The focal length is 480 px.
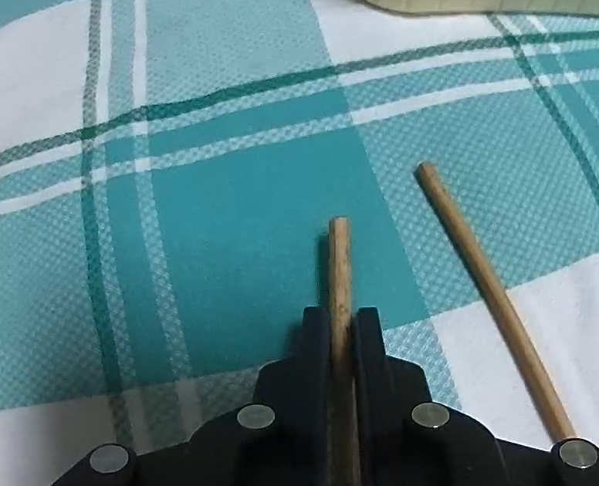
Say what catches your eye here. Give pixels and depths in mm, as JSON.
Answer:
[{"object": "bare chopstick", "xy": [483, 288], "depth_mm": 137}, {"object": "teal-and-white checked cloth", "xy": [201, 170], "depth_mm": 156}]

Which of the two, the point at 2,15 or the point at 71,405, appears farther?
the point at 2,15

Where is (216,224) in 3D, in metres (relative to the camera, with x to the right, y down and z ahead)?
(-0.026, -0.006, 0.148)

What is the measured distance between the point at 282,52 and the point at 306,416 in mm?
142

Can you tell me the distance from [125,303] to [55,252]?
3.3 centimetres

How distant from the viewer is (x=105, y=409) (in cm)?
12.8

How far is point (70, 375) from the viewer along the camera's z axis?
13.1 centimetres

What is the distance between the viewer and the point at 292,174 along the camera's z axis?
0.506 ft

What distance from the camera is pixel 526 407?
12.4 cm

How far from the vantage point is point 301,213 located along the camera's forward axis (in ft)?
0.49

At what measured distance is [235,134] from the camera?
0.16m

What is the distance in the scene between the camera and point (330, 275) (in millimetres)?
138

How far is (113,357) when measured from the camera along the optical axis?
13.3cm

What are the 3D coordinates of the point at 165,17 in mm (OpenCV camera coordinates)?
(-59, -96, 184)

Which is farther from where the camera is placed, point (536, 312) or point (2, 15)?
point (2, 15)

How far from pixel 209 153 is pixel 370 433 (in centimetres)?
11.3

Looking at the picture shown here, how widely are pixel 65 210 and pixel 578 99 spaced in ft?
0.66

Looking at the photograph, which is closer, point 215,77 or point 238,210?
point 238,210
